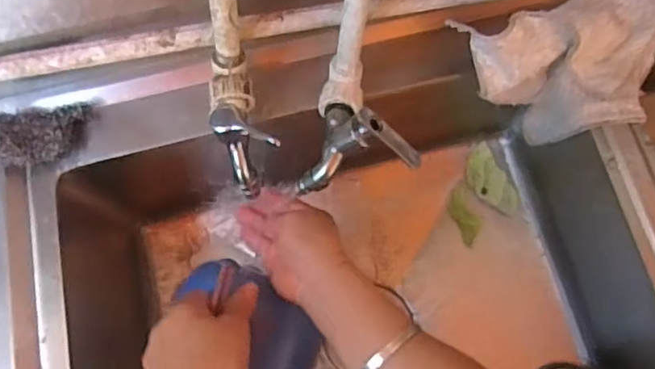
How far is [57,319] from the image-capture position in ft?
1.729

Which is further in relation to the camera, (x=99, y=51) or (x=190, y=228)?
(x=190, y=228)

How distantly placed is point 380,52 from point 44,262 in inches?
14.62

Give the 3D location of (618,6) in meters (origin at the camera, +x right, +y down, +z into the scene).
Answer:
(0.286, -0.175, 0.552)

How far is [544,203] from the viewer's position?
0.733 metres

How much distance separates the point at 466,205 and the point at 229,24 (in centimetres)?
41.5

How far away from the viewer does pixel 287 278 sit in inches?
19.89

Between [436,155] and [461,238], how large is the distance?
0.111 m

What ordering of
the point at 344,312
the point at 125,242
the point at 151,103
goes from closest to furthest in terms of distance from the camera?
the point at 344,312, the point at 151,103, the point at 125,242

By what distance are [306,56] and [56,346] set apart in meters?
0.344

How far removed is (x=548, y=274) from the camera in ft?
2.375

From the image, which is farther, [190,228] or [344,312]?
[190,228]

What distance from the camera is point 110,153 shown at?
0.569m

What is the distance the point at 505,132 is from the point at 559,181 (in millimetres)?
106

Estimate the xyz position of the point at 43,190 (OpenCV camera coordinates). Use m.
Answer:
(-0.258, 0.005, 0.554)

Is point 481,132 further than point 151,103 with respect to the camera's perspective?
Yes

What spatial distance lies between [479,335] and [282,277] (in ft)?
1.038

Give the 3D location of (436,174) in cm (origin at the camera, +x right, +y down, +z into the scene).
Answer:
(14.3, -1.4, 75.7)

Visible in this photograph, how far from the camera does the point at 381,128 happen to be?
1.593ft

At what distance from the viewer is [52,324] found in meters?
0.525

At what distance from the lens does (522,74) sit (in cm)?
51.9

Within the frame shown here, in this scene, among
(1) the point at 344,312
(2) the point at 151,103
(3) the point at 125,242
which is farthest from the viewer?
(3) the point at 125,242

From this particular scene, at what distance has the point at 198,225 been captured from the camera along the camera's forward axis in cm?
77.2
